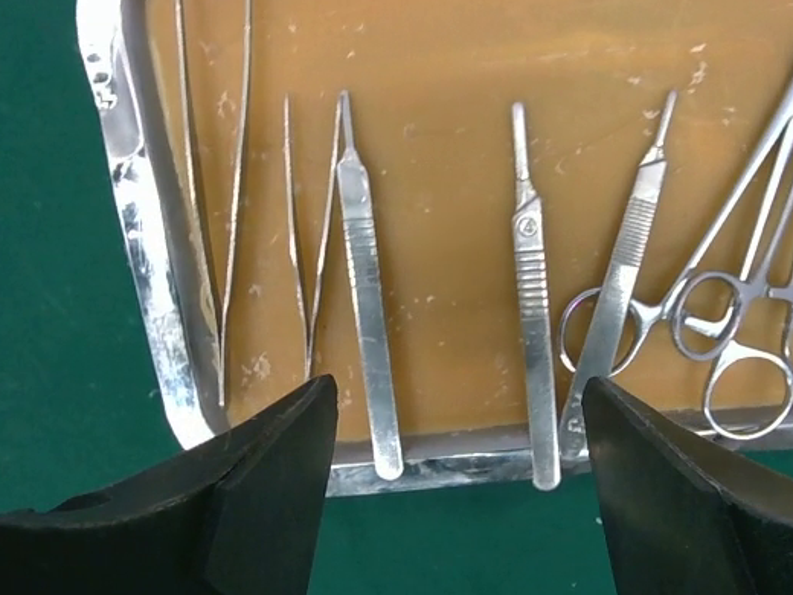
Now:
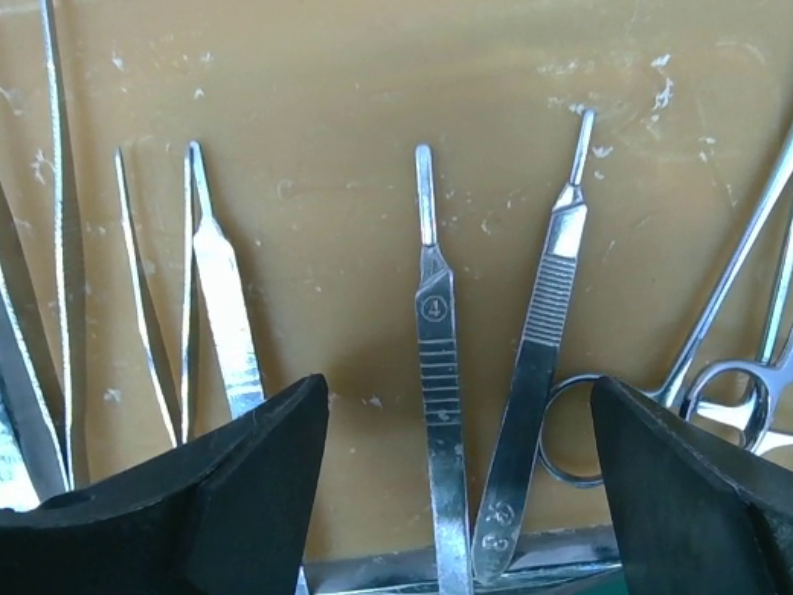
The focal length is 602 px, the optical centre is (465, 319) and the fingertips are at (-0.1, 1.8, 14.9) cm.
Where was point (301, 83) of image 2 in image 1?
[429, 51]
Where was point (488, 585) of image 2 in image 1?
[570, 459]
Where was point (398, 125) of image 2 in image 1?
[499, 87]
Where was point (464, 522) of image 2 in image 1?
[551, 402]
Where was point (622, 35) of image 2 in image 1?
[670, 28]
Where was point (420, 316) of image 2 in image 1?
[516, 232]
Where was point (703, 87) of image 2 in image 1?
[728, 69]
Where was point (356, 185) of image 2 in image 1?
[463, 131]
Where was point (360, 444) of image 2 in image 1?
[448, 338]
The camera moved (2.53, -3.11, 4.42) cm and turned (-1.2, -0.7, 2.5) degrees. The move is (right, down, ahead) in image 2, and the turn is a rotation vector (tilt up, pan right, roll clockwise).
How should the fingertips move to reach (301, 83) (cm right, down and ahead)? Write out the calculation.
Match in image 1: (429, 51)
Lens distortion: small
With the camera's turn undone = (429, 51) rotated by (1.2, 0.7, -2.5) degrees = (424, 38)
Shift in x = 424 − 301 = 123 px
Pixels from centre = 424 − 465 = -41 px
Depth = (focal length × move right − pixels from centre × move ahead) / shift = (602 × 2.53 − (-41) × 4.42) / 123 = (1523.06 − (-181.22)) / 123 = 1704.28 / 123 = 13.9 cm
Right of the camera = (x − centre x) × depth / focal length = (301 − 465) × 13.9 / 602 = -3.8 cm
Down from the camera = (y − centre y) × depth / focal length = (83 − 319) × 13.9 / 602 = -5.4 cm
Offset = (right, down, depth) − fingertips = (-3.8, -5.4, 13.9) − (-0.1, 1.8, 14.9) = (-3.7, -7.2, -1.0) cm
Between the fingers? no
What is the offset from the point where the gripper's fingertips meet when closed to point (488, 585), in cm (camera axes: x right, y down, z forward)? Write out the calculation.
Match in image 1: (570, 459)
Lens distortion: small
With the camera's turn undone = (570, 459) rotated by (1.2, 0.7, -2.5) degrees = (583, 441)
Shift in y = 441 − 585 = -144 px
Pixels from centre = 441 − 319 = 122 px
Depth = (focal length × move down − pixels from centre × move ahead) / shift = (602 × (-3.11) − 122 × 4.42) / (-144) = (-1872.22 − 539.24) / (-144) = -2411.46 / (-144) = 16.7 cm
Right of the camera = (x − centre x) × depth / focal length = (488 − 465) × 16.7 / 602 = 0.6 cm
Down from the camera = (y − centre y) × depth / focal length = (585 − 319) × 16.7 / 602 = 7.4 cm
Offset = (right, down, depth) − fingertips = (0.6, 7.4, 16.7) − (-0.1, 1.8, 14.9) = (0.7, 5.6, 1.8) cm
Between the fingers? no
